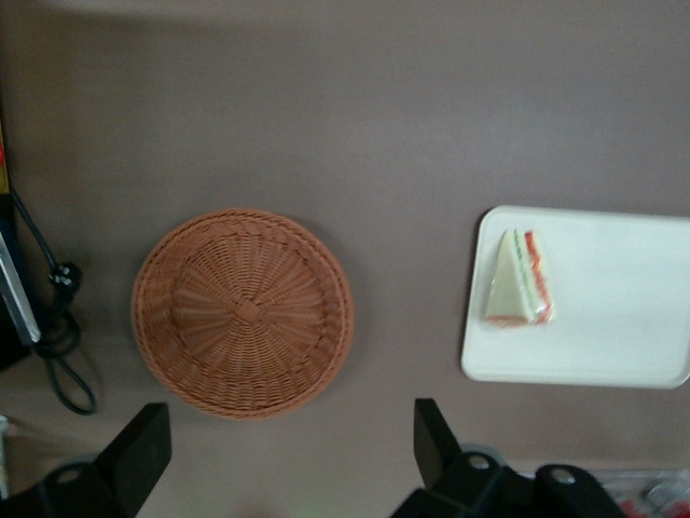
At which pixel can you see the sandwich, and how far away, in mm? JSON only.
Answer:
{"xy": [519, 278], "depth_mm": 598}

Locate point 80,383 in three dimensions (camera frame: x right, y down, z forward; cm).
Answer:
(-39.6, 17.6, 61.4)

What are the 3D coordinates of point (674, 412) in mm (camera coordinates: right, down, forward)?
(535, 243, 682)

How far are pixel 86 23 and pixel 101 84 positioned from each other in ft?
0.242

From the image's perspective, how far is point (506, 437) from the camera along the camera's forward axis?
26.61 inches

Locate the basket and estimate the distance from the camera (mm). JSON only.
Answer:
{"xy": [244, 312], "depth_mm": 600}

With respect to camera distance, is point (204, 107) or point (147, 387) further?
point (147, 387)

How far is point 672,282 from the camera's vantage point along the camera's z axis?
0.638 metres

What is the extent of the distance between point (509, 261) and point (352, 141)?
28.5 cm

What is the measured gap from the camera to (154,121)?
556 millimetres

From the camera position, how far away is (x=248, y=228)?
0.556 m

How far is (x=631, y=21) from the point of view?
1.857ft

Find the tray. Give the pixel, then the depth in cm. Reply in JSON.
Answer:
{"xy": [615, 345], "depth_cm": 65.3}

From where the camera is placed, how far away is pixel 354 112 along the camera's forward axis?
56.8cm

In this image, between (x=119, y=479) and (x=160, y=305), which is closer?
(x=119, y=479)

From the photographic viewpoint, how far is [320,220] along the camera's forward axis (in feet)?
1.945

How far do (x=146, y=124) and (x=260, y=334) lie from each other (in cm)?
32.5

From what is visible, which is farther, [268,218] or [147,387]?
[147,387]

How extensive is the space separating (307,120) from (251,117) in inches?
2.96

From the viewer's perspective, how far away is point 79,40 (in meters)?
0.533
